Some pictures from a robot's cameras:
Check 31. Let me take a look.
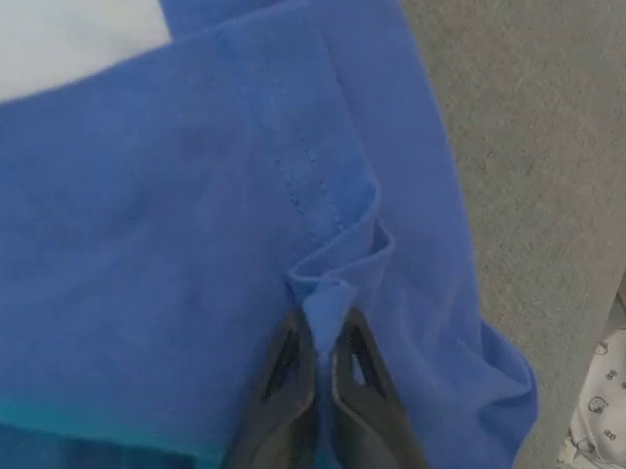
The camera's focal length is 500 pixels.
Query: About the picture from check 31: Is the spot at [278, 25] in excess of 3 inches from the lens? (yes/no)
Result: yes
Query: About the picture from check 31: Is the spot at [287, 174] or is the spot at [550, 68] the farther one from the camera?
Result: the spot at [550, 68]
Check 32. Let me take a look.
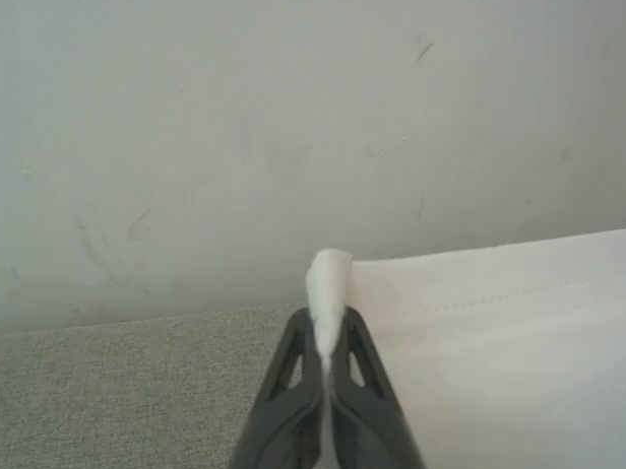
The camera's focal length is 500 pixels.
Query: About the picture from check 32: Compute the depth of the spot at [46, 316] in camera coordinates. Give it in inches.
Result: 16.5 inches
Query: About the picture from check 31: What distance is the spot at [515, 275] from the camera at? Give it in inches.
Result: 6.6 inches
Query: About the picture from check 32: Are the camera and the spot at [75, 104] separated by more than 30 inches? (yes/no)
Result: no
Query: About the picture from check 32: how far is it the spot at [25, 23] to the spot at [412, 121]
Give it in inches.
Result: 9.5 inches
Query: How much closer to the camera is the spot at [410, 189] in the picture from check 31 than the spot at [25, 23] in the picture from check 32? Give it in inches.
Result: 6.0 inches
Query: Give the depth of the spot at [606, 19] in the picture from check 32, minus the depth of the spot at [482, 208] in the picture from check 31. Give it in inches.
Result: 6.3 inches
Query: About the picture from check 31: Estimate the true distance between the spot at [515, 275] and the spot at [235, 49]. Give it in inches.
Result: 4.5 inches
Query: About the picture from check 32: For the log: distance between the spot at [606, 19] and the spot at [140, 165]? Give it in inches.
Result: 12.9 inches
